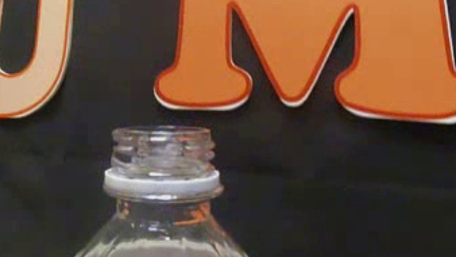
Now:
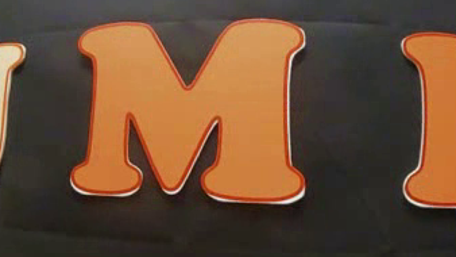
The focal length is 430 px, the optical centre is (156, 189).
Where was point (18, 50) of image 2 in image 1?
out of view
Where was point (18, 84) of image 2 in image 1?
out of view
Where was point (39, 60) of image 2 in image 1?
out of view
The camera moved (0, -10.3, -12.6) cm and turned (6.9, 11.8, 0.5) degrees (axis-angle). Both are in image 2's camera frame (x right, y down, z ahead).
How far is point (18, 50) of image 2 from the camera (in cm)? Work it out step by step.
Match in image 1: out of view, so can't triangulate
Depth by eye ~ 72.8 cm
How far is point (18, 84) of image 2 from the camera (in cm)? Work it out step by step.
Match in image 1: out of view, so can't triangulate
Depth by eye ~ 72.4 cm
